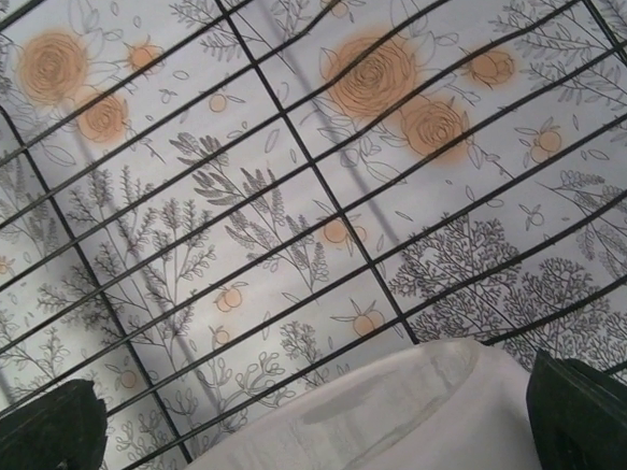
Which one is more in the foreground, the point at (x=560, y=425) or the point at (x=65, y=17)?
the point at (x=560, y=425)
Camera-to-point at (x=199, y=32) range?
23.8 cm
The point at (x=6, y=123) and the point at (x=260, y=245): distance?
15.9 cm
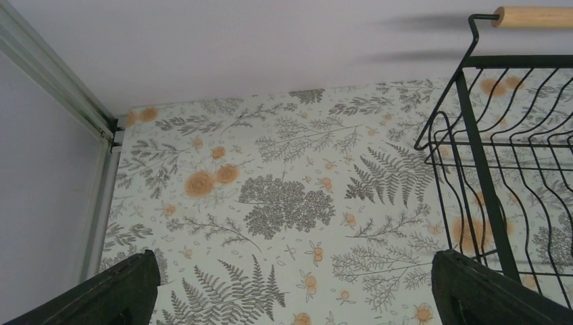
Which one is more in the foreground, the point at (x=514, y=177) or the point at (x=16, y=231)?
the point at (x=16, y=231)
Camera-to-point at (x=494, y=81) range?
48.6 cm
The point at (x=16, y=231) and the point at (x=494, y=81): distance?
69.6 cm
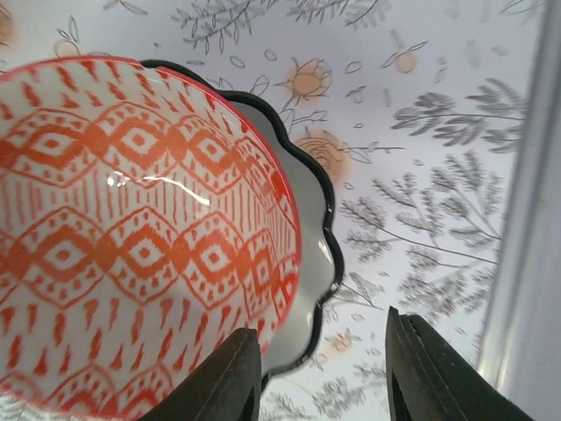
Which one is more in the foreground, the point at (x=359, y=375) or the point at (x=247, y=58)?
the point at (x=247, y=58)
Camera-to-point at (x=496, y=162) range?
18.7 cm
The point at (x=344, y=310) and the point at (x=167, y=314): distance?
9.1 cm
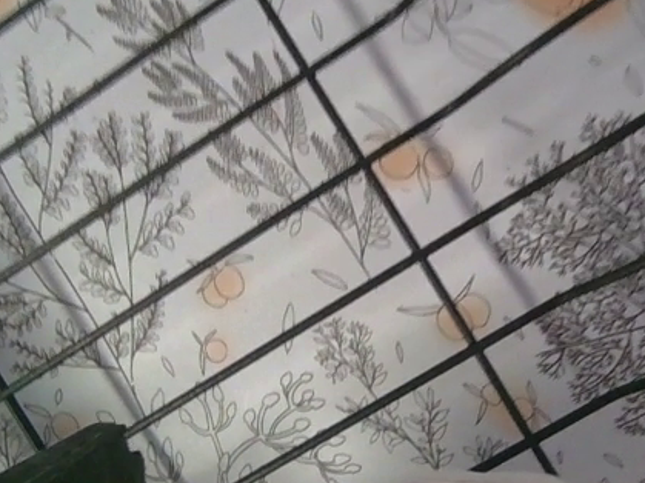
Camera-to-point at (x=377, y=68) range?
17.9 cm
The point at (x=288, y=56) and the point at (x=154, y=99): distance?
4.1 cm
